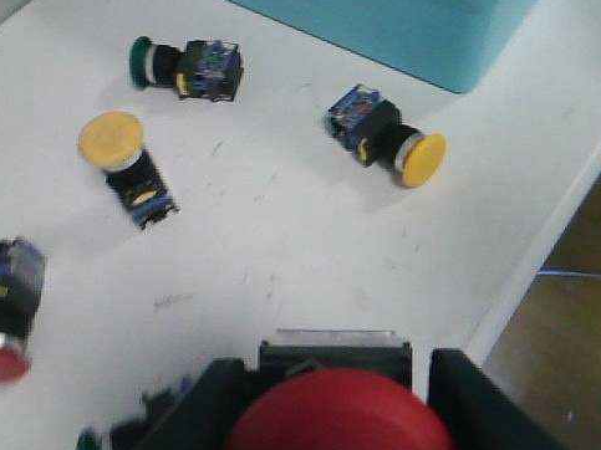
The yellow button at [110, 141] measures 3 centimeters across.
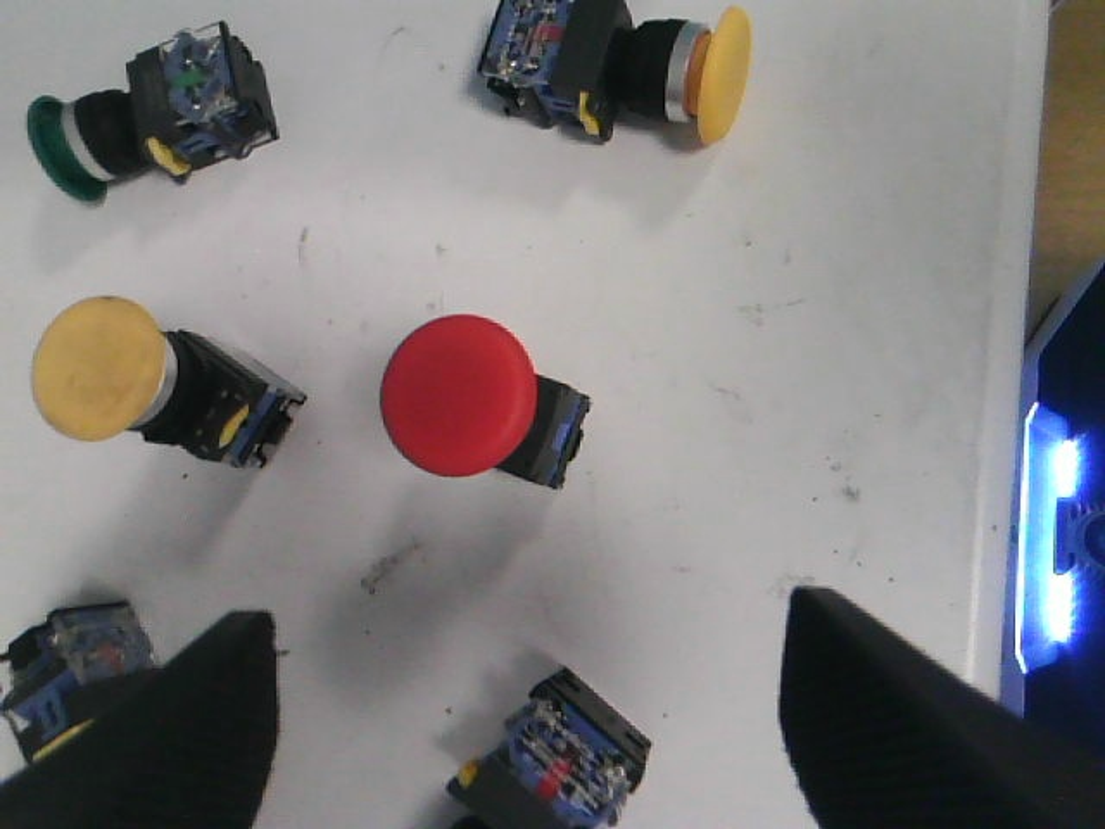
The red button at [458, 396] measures 4 centimeters across.
